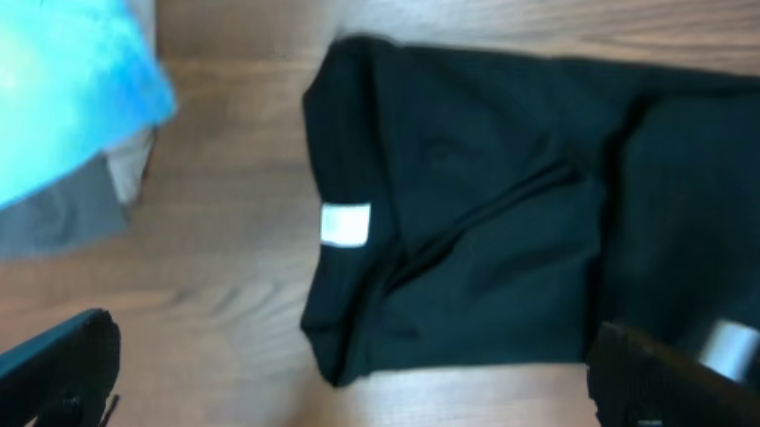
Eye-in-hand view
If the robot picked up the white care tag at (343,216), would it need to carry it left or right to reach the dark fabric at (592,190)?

right

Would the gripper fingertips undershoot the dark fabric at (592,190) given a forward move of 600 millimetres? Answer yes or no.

No

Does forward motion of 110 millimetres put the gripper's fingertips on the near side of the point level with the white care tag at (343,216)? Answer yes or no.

Yes

